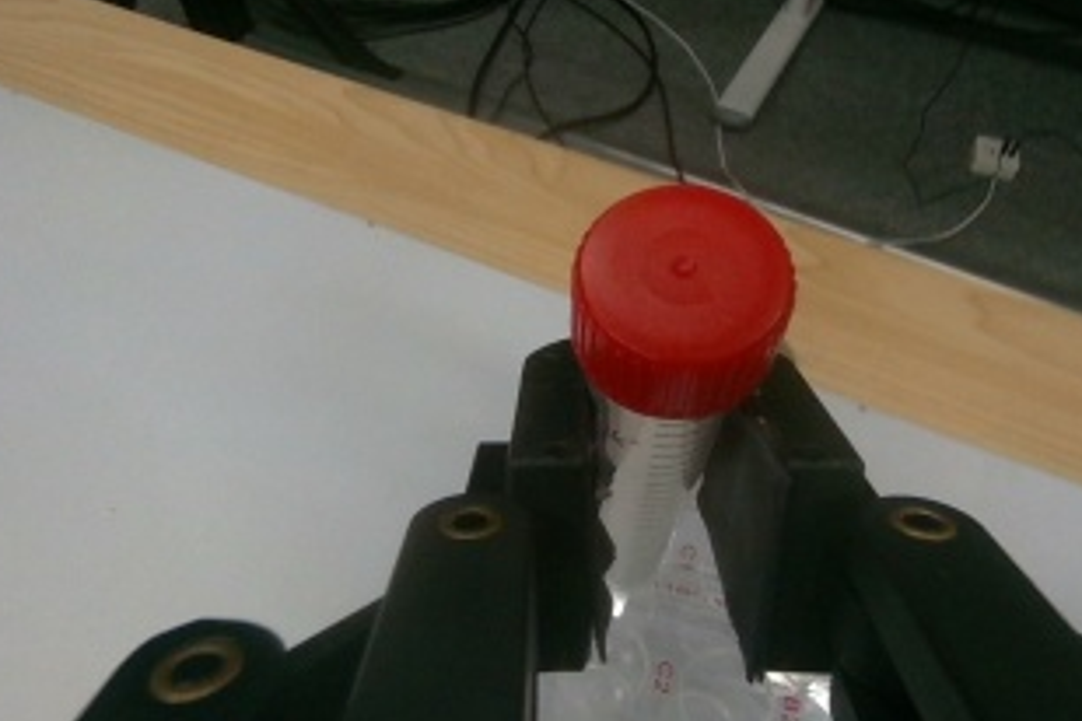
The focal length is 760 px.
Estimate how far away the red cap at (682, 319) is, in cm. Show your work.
Real size: about 2.2 cm
Edge pixels: (682, 187), (682, 418)
Size in pixels = 418 - 187 = 231 px
Distance from the camera = focal length * real size / size in pixels = 760 * 2.2 / 231 = 7.2 cm
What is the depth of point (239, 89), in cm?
39.1
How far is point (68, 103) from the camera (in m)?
0.382
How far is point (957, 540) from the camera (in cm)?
6.8
